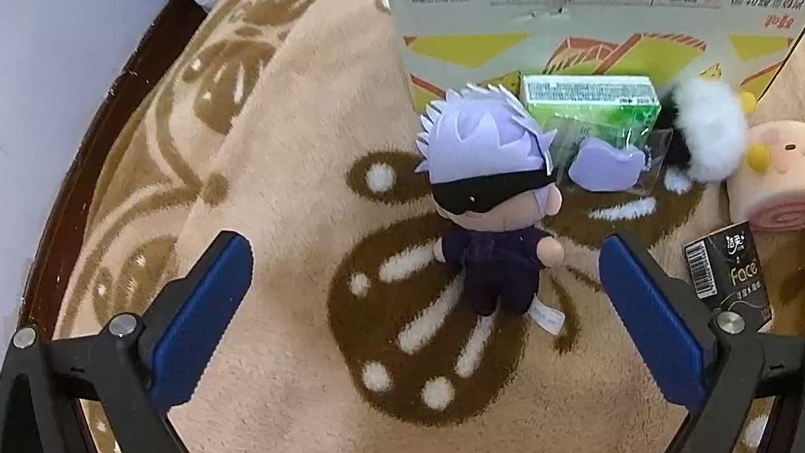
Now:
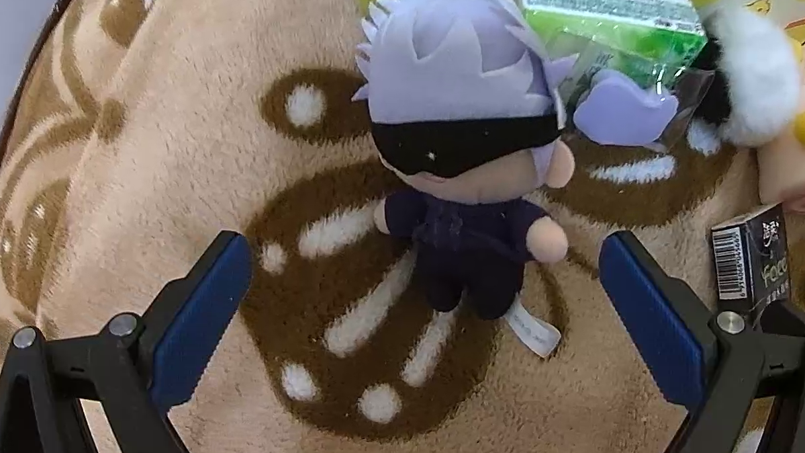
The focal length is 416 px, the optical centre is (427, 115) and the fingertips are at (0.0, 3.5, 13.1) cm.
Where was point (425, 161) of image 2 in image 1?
[468, 203]
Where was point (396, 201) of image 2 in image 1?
[449, 238]
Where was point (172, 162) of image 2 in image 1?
[278, 219]
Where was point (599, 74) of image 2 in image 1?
[583, 142]
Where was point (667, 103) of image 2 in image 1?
[635, 156]
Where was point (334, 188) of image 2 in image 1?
[403, 233]
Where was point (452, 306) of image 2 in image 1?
[491, 311]
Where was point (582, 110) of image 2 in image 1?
[574, 168]
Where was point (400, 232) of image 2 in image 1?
[452, 259]
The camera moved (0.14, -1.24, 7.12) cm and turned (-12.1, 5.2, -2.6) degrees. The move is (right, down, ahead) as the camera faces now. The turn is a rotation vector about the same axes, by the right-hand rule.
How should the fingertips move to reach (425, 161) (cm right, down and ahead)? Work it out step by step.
In image 1: (468, 203)
Lens distortion: small
With the camera's turn undone = (468, 203) rotated by (12.1, -5.2, 2.6) degrees = (428, 115)
Parallax in y = 115 - 161 = -46 px
Pixels from centre = 115 - 115 = 0 px
Depth = (focal length * move down - pixels from centre * move ahead) / parallax = (416 * (-1.24) - 0 * 7.12) / (-46) = (-515.84 - 0) / (-46) = -515.84 / (-46) = 11.2 cm
Right of the camera = (x - centre x) * depth / focal length = (425 - 427) * 11.2 / 416 = -0.1 cm
Down from the camera = (y - centre y) * depth / focal length = (161 - 115) * 11.2 / 416 = 1.2 cm
Offset = (right, down, depth) - fingertips = (-0.1, 1.2, 11.2) - (0.0, 3.5, 13.1) = (-0.1, -2.3, -1.9) cm
Between the fingers? no
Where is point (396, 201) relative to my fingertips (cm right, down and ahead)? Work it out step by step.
In image 1: (449, 238)
Lens distortion: small
With the camera's turn undone = (449, 238) rotated by (12.1, -5.2, 2.6) degrees = (408, 147)
Parallax in y = 147 - 201 = -54 px
Pixels from centre = 147 - 115 = 32 px
Depth = (focal length * move down - pixels from centre * move ahead) / parallax = (416 * (-1.24) - 32 * 7.12) / (-54) = (-515.84 - 227.84) / (-54) = -743.68 / (-54) = 13.8 cm
Right of the camera = (x - centre x) * depth / focal length = (396 - 427) * 13.8 / 416 = -1.0 cm
Down from the camera = (y - centre y) * depth / focal length = (201 - 115) * 13.8 / 416 = 2.9 cm
Offset = (right, down, depth) - fingertips = (-1.0, 2.9, 13.8) - (0.0, 3.5, 13.1) = (-1.0, -0.6, 0.7) cm
Between the fingers? maybe
